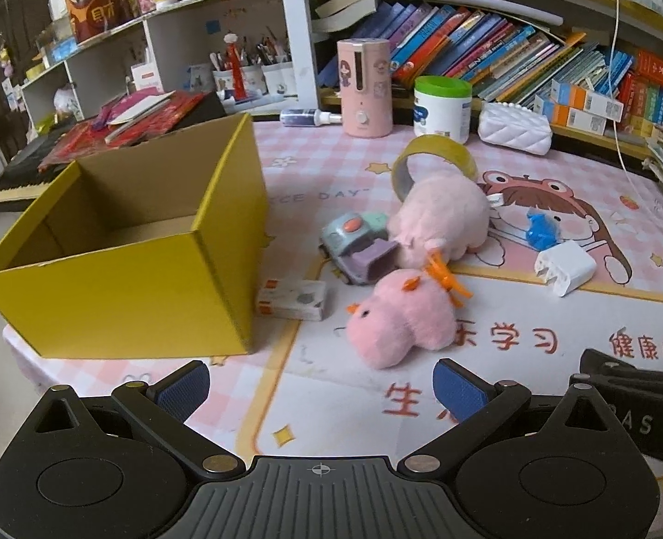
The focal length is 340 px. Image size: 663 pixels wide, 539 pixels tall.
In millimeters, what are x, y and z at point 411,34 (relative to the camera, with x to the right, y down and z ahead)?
(153, -442, 528)

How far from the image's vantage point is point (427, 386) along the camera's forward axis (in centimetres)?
22.3

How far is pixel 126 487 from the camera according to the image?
45 millimetres

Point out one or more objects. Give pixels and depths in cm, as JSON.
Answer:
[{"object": "small orange-and-white box", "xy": [291, 300], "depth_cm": 27.2}, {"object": "white tub", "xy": [441, 108], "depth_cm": 45.4}, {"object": "open yellow cardboard box", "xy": [136, 256], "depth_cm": 17.8}, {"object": "white quilted case", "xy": [513, 127], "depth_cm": 45.1}, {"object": "white charger", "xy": [564, 267], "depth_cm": 26.0}, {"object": "toy car", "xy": [359, 247], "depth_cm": 27.9}]

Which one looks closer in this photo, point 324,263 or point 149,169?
point 324,263

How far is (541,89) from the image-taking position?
1.654 ft

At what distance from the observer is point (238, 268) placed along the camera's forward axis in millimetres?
247

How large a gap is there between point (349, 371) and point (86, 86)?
1186mm

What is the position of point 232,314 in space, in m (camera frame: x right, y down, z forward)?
(-0.066, 0.030, 0.222)

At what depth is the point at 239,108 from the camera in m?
0.727

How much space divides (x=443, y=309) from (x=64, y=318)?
0.295 metres

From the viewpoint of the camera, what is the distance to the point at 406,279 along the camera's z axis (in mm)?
226

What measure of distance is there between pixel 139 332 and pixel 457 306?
253 millimetres

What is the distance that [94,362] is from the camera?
251 mm

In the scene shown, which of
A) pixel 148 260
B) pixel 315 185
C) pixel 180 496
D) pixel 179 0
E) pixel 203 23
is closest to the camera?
pixel 180 496

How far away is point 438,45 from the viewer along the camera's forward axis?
1.673 ft

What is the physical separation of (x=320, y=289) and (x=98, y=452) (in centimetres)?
22.9

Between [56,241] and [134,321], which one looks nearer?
[134,321]
